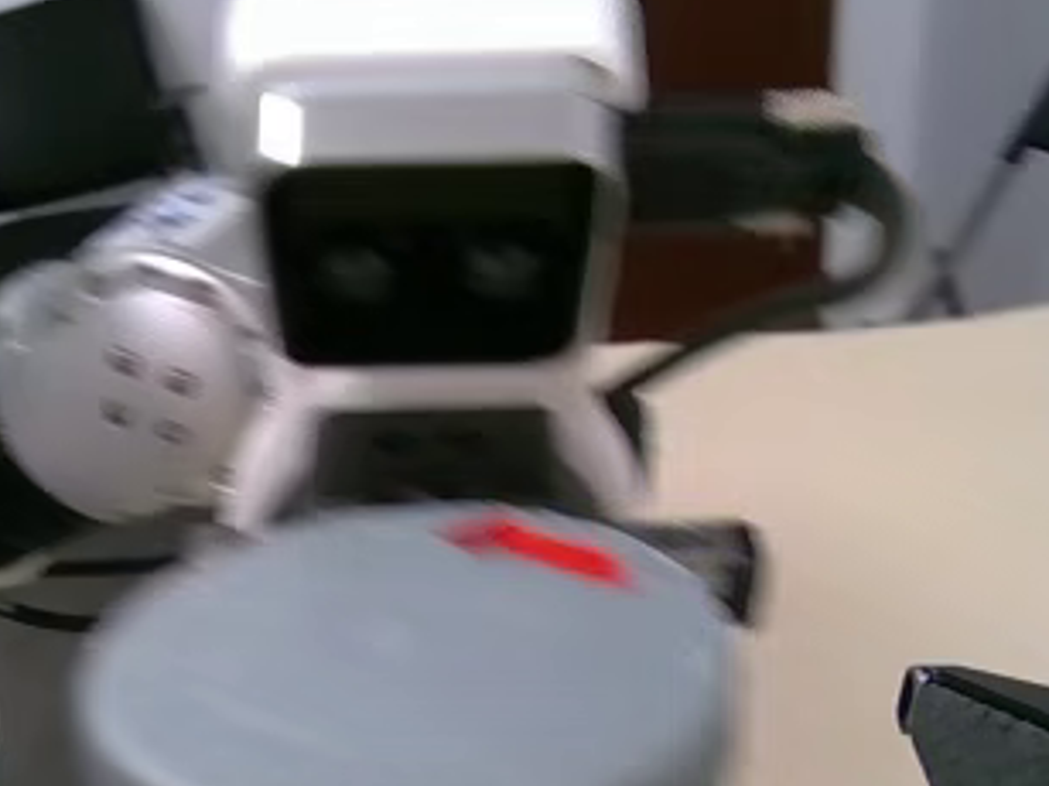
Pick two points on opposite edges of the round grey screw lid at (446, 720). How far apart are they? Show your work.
Real span ≈ 4.4 cm
Edges: (82, 751), (726, 697)
Apparent span = √((726 - 82)² + (751 - 697)²) = 646 px
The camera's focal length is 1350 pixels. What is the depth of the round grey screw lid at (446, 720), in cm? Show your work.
Depth = focal length × real span / apparent span = 1350 × 4.4 / 646 = 9.2 cm
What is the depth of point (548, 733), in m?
0.086
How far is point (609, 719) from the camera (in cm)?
8.7
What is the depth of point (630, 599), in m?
0.100
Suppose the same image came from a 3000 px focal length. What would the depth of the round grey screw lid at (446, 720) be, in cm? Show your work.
Depth = focal length × real span / apparent span = 3000 × 4.4 / 646 = 20.4 cm
